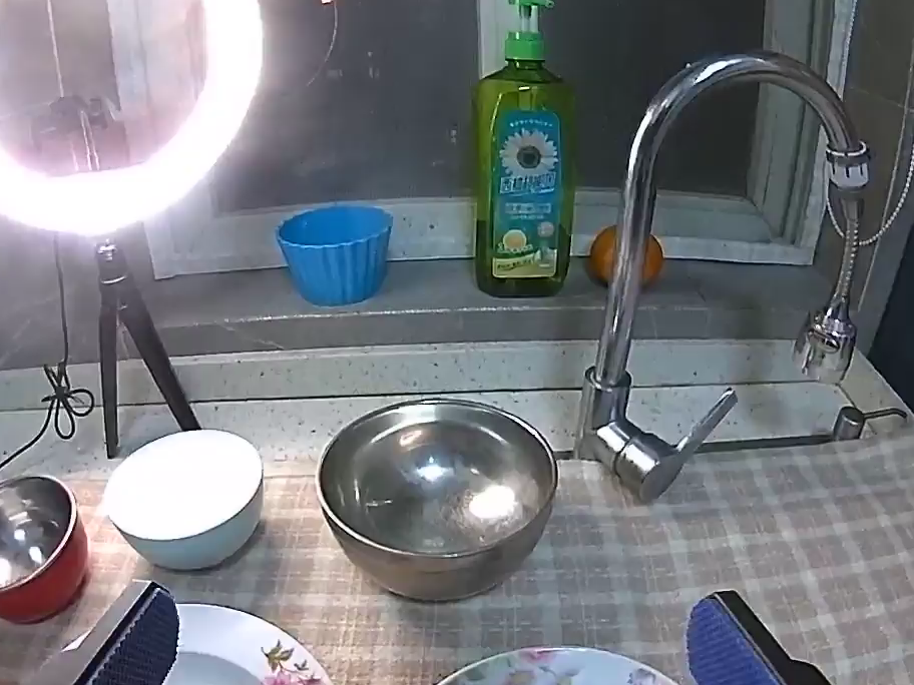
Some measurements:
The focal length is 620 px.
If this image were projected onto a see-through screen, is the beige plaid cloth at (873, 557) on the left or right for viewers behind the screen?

left

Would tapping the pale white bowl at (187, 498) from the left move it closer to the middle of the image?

yes

